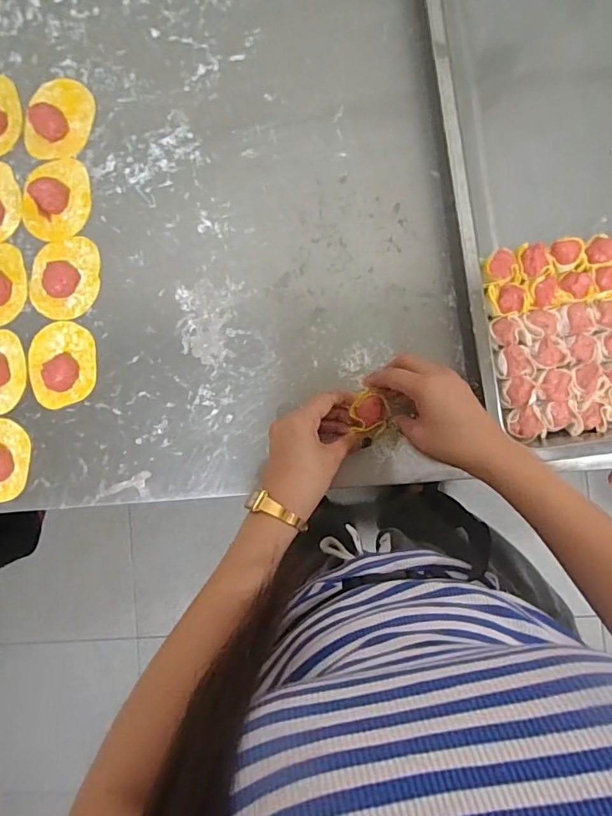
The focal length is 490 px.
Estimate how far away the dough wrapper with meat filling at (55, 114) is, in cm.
52.4
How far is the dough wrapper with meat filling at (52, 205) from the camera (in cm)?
51.9
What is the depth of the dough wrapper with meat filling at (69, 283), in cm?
51.6
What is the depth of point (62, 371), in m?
0.504
